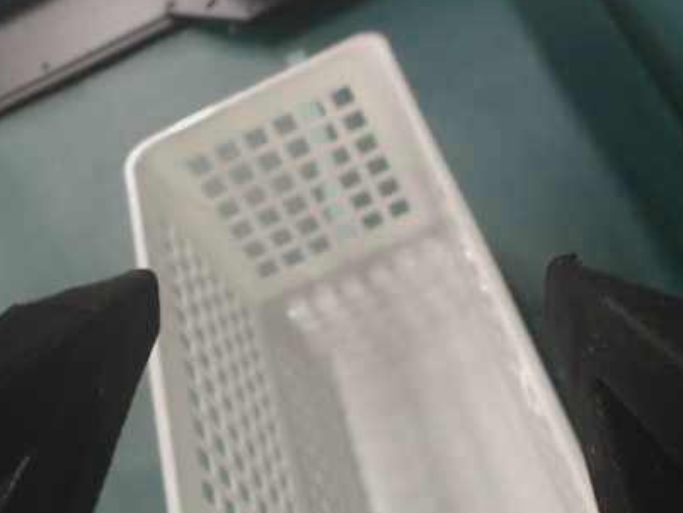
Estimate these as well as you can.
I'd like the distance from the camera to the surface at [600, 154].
56.5 cm
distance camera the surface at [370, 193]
55.9 cm
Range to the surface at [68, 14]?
85.8 cm
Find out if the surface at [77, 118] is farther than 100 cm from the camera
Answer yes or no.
no
